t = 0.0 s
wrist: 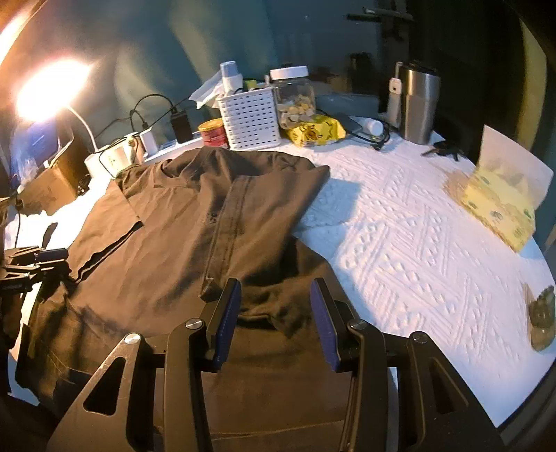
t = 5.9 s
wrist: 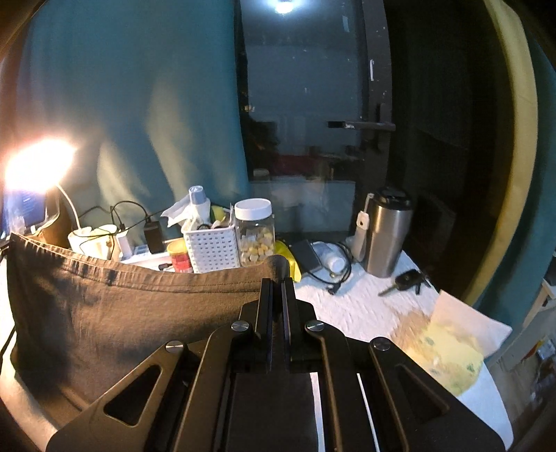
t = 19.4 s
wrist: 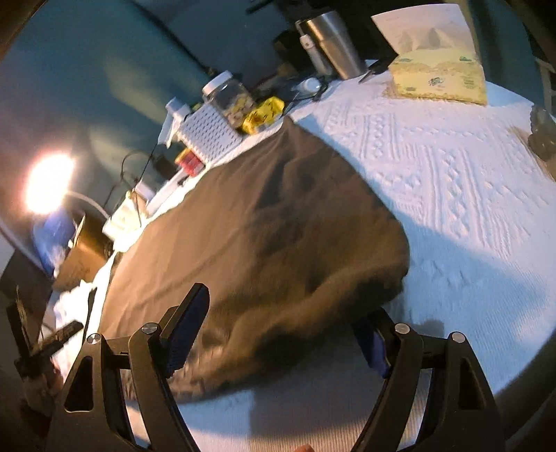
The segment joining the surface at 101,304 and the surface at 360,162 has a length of 56.9 cm.
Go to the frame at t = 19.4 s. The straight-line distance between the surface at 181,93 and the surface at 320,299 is 48.7 cm.
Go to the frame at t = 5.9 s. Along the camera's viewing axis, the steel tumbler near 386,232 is 34.2 cm out.
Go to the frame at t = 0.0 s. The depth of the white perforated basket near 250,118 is 33.5 cm.
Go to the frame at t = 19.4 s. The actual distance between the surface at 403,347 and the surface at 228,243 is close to 16.9 cm.
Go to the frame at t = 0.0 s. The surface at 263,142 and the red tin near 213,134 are 9.7 cm apart.
